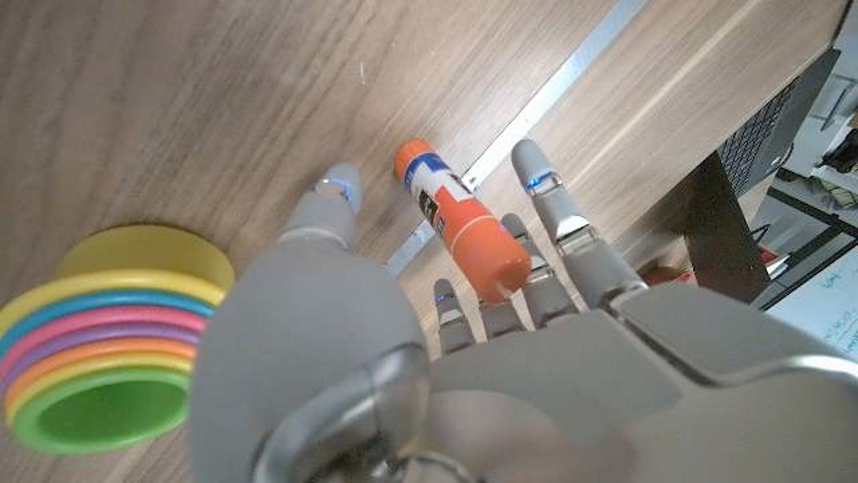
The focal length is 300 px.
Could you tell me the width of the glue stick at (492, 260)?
Roughly 2.4 centimetres.

